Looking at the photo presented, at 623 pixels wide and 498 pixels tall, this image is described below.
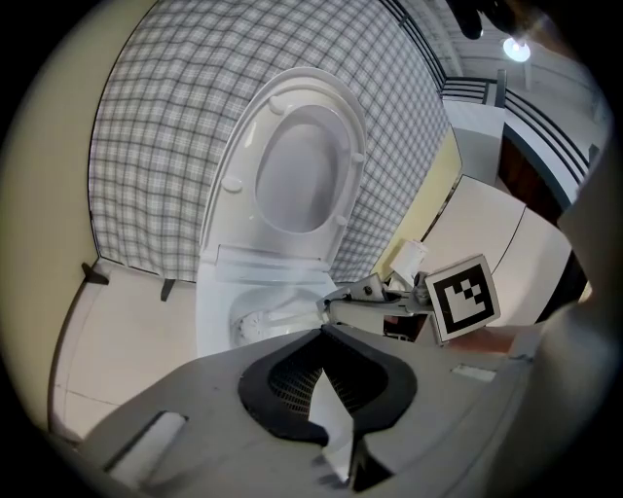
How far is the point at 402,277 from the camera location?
117.8cm

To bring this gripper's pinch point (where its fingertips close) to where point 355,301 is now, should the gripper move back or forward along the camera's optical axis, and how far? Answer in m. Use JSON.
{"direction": "forward", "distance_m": 0.072}

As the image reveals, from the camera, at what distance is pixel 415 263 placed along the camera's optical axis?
1105 mm

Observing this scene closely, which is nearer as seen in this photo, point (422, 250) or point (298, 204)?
point (298, 204)

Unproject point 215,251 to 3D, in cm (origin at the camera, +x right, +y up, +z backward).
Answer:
(-22.0, -0.2, -29.4)

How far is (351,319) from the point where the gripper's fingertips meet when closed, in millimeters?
78

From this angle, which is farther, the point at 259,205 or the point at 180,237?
the point at 180,237

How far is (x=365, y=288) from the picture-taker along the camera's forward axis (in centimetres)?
18.6

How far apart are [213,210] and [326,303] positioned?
282 millimetres

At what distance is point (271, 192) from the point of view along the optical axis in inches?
13.76

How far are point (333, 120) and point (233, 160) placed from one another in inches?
10.36

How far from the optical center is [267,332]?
0.386 meters

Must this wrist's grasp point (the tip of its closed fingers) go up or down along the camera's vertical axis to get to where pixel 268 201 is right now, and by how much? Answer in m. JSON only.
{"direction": "up", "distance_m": 0.178}

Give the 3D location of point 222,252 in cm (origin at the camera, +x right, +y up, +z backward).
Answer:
(-20.6, -0.4, -30.1)

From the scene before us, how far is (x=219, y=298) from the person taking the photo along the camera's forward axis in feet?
0.795

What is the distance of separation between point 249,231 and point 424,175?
52.08 inches

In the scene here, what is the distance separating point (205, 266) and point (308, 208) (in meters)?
0.302

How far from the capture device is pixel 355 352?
62mm

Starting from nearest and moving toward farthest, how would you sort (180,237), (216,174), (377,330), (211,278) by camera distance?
(377,330) → (216,174) → (211,278) → (180,237)

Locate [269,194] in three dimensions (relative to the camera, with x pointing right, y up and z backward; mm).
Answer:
(-113, 143, -349)

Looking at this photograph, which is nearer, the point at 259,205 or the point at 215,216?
the point at 215,216

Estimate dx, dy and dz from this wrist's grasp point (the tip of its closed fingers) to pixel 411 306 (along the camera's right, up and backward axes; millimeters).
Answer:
(95, -6, -24)

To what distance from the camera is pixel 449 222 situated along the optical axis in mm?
1354

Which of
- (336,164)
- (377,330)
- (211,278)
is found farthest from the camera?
(336,164)

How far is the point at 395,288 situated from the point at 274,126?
1.530 metres

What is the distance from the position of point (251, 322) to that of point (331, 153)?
0.521 metres

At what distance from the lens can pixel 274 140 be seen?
0.962 feet
